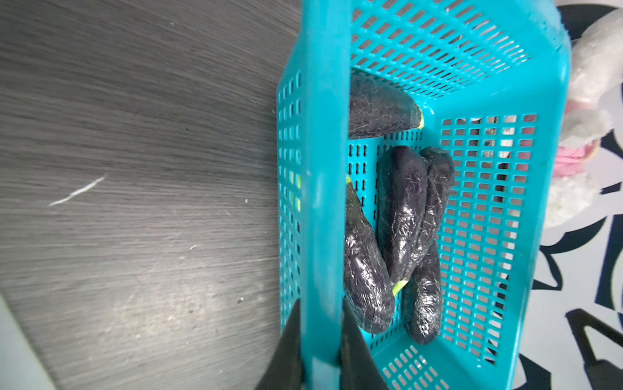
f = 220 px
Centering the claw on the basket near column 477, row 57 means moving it 11.3 cm to the right and 9.5 cm up.
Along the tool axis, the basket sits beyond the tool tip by 11.5 cm.
